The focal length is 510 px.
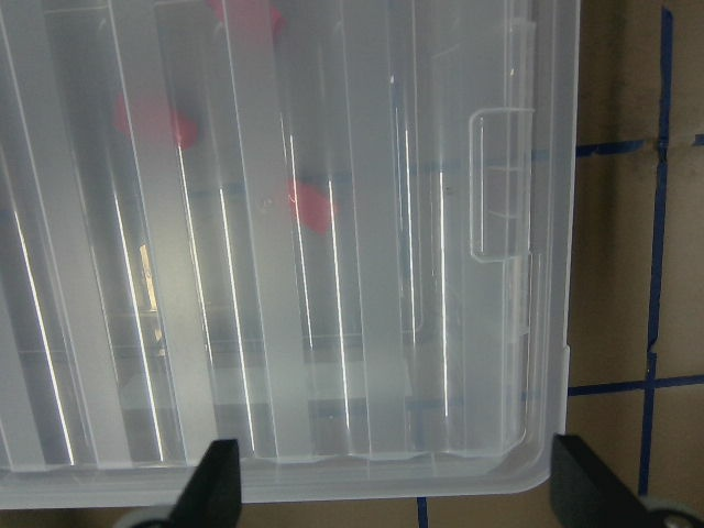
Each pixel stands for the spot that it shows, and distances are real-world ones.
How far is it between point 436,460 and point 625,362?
0.273 metres

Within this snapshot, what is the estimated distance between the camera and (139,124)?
29.4 centimetres

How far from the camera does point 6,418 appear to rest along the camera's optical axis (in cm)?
33.5

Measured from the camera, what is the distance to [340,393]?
337 mm

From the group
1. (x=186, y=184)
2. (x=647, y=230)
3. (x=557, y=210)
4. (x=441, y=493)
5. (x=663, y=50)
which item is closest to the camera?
(x=557, y=210)

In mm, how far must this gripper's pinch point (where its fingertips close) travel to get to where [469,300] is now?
172

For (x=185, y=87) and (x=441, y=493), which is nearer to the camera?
(x=185, y=87)

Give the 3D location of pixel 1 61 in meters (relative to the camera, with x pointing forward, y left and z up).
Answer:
(0.282, 0.199, 0.111)

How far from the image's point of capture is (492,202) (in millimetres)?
299

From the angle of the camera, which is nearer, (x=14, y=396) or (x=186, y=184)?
(x=186, y=184)

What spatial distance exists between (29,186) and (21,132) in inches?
1.23

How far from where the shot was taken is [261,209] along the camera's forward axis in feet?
1.009

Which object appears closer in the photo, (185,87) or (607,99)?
(185,87)

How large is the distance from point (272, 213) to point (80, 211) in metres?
0.115

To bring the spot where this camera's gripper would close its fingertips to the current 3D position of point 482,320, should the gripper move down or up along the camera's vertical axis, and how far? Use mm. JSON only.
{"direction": "up", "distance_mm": 22}

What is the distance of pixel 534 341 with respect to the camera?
311 mm

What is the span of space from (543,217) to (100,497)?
334mm

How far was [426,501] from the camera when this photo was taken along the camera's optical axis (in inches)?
21.49

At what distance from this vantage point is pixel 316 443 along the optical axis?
0.345 meters

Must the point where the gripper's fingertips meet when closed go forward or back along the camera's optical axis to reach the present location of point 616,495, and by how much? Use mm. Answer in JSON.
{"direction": "back", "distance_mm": 48}

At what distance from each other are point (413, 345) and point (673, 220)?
30.7cm

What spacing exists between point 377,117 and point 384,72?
0.025m

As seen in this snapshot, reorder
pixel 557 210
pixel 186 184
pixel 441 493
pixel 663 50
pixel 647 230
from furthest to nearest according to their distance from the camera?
pixel 647 230, pixel 663 50, pixel 441 493, pixel 186 184, pixel 557 210

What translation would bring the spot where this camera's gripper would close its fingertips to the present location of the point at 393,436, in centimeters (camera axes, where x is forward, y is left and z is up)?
(18.3, -1.3, -5.8)

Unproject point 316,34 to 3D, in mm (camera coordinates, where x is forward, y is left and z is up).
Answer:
(282, 23, 125)

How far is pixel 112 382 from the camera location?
33.5 cm

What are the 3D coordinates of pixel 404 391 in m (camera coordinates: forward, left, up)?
(0.335, -0.030, -0.086)
